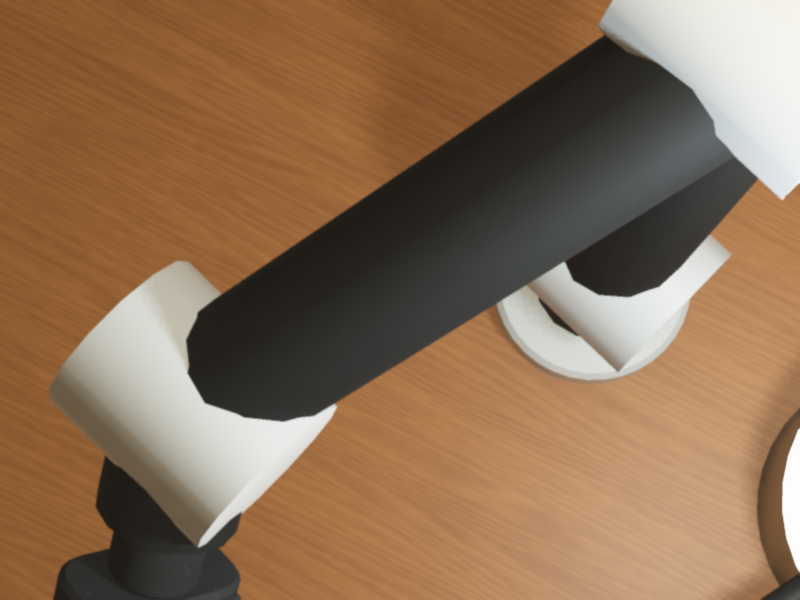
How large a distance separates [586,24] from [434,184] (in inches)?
20.88

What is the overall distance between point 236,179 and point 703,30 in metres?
0.624

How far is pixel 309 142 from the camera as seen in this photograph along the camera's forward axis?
142.9 cm

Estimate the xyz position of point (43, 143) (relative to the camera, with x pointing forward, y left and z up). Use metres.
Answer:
(1.430, 0.251, 0.110)

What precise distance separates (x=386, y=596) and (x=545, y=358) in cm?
19.5

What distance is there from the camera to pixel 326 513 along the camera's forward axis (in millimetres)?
1392

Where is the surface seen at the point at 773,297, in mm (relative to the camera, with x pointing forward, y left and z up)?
(1412, -260, 2)

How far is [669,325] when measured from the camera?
1374 mm

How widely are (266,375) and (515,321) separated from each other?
0.404 m

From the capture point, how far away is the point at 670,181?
90.6 cm

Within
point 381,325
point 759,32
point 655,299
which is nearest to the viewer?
point 759,32

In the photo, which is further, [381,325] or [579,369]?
[579,369]

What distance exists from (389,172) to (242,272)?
0.409 ft

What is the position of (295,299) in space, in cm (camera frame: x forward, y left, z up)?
(98.2, 5.1, 0.0)

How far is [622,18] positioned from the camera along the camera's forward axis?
34.39 inches

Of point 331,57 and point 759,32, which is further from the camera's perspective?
point 331,57

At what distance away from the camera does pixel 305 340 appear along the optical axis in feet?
3.223

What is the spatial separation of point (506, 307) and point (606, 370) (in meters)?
0.080

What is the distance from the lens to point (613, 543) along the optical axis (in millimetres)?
1388

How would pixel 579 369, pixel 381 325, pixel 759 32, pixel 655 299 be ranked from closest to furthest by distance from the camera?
pixel 759 32
pixel 381 325
pixel 655 299
pixel 579 369

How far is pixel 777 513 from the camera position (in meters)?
1.299

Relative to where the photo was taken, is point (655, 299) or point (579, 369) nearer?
point (655, 299)

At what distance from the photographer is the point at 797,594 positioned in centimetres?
126.7
